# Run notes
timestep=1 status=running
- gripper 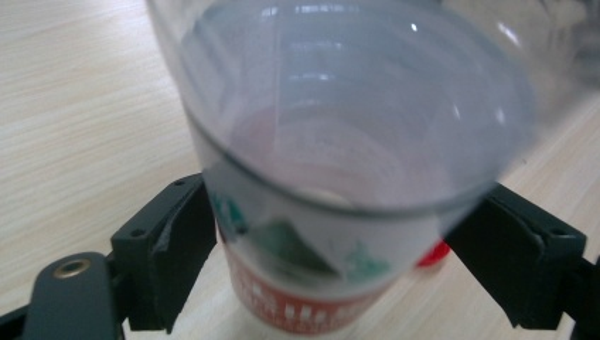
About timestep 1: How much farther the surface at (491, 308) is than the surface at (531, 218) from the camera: 8.9 centimeters.
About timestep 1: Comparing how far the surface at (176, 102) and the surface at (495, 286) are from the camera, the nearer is the surface at (495, 286).
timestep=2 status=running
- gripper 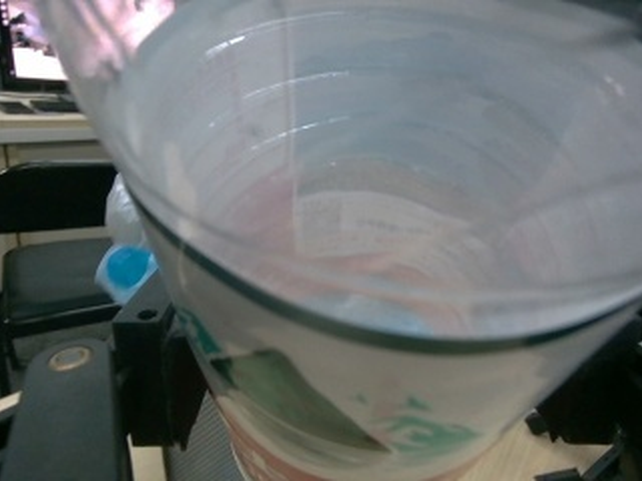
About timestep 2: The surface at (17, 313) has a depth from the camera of 94.8 centimeters.
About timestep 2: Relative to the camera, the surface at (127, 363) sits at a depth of 6.9 centimeters.
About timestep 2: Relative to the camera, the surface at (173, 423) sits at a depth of 7.2 centimeters.
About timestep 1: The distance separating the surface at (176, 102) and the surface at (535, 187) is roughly 26.6 centimeters.
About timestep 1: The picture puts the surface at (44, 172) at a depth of 18.2 centimeters.
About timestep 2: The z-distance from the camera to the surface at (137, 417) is 7.1 centimeters.
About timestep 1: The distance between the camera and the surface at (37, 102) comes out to 21.6 centimeters.
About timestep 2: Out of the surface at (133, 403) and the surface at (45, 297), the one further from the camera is the surface at (45, 297).
